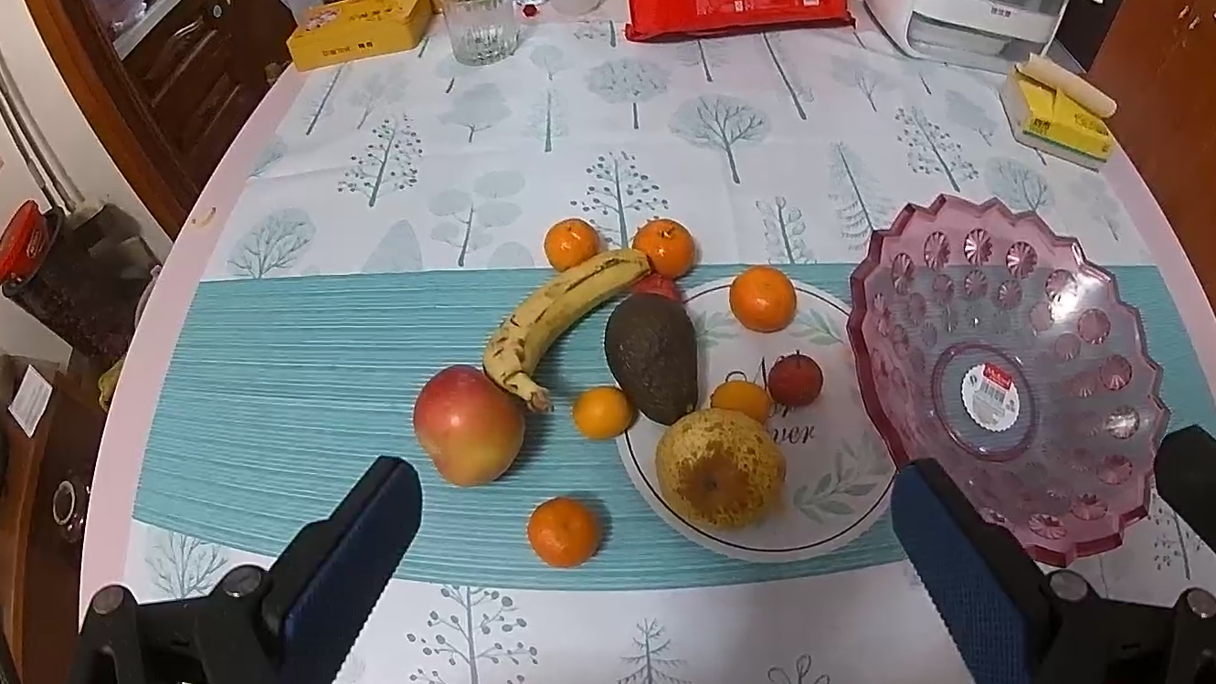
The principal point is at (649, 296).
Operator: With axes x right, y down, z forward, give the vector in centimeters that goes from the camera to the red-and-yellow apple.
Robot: (-9.8, 6.3, 28.7)
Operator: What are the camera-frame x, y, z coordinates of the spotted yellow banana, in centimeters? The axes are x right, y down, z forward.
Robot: (-7.7, 2.1, 33.9)
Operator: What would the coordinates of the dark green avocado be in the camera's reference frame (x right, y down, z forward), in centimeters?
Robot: (0.1, 2.2, 32.4)
